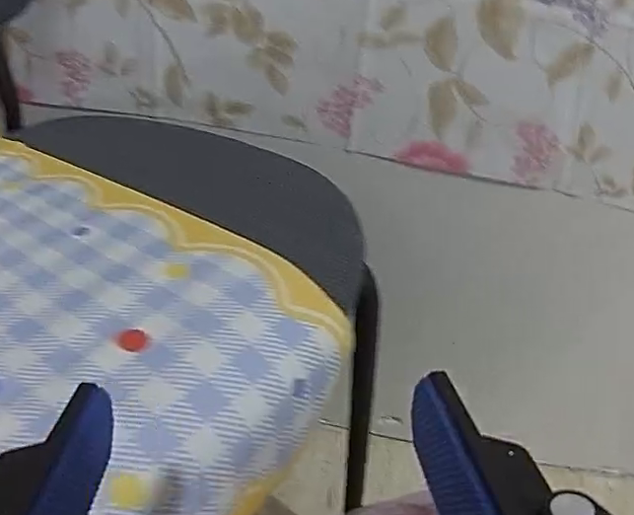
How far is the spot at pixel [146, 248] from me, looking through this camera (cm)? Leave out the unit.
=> 33.0
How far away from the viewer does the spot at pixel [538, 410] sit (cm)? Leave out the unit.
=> 75.1
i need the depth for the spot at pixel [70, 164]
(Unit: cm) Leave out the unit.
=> 41.5
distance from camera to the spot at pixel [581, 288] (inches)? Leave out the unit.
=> 25.3
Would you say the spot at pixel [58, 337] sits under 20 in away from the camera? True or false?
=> True.
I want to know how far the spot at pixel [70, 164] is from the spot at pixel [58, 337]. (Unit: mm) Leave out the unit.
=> 194
